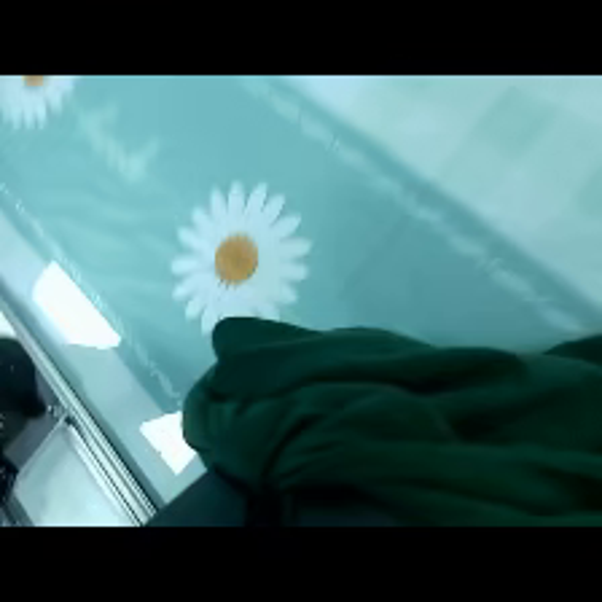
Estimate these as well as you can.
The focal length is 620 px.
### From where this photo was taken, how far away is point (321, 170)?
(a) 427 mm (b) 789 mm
a

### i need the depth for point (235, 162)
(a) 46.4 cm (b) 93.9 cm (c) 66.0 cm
a

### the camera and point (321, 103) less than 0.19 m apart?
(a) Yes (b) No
b

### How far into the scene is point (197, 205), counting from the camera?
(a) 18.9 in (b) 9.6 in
a

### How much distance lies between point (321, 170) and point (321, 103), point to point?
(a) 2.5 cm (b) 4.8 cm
b

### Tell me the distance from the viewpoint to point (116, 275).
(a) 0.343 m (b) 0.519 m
b

